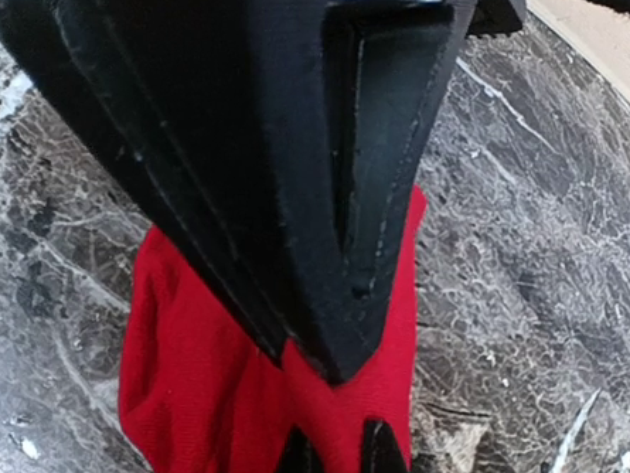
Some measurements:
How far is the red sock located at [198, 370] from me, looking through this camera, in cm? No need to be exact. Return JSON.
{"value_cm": 10}
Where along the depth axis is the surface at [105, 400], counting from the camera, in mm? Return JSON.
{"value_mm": 93}
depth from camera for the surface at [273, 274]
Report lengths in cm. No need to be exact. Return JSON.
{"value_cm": 6}
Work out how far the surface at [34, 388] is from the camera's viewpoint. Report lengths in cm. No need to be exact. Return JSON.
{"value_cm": 9}
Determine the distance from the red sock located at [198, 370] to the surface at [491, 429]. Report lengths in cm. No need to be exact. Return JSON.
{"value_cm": 8}
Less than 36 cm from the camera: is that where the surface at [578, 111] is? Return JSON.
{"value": true}
